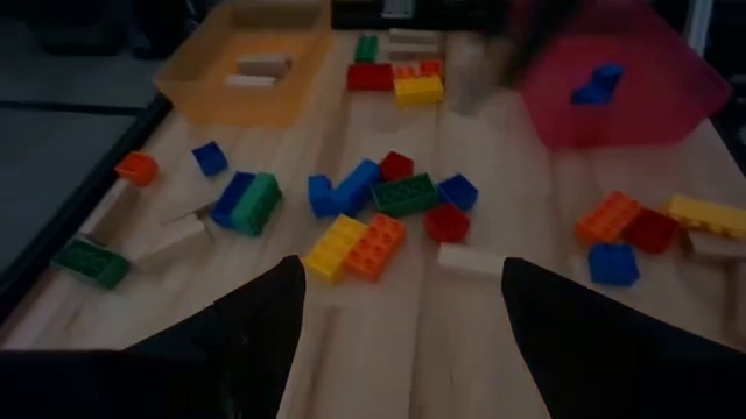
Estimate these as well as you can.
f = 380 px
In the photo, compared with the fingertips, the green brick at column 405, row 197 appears higher.
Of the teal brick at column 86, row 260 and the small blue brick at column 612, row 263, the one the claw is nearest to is the small blue brick.
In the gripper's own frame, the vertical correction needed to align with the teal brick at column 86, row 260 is 11cm down.
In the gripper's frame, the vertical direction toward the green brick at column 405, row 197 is down.
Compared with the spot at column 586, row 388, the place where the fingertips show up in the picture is higher.
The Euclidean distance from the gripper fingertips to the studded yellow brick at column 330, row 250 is 26cm.
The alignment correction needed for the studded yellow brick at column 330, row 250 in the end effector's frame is 5cm left and 10cm down.
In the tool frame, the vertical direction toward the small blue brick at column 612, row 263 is down.
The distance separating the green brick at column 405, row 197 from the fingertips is 28cm.
